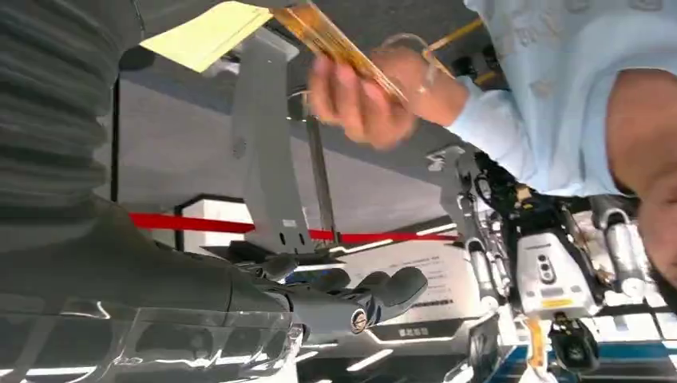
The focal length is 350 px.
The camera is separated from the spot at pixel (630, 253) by 1.414m.
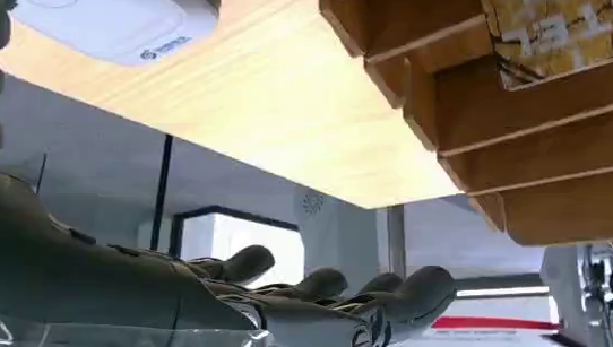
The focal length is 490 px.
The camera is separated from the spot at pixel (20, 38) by 0.311m.
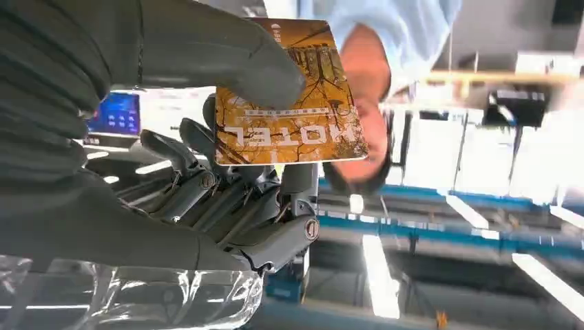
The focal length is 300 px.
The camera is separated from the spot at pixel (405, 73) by 0.725m.
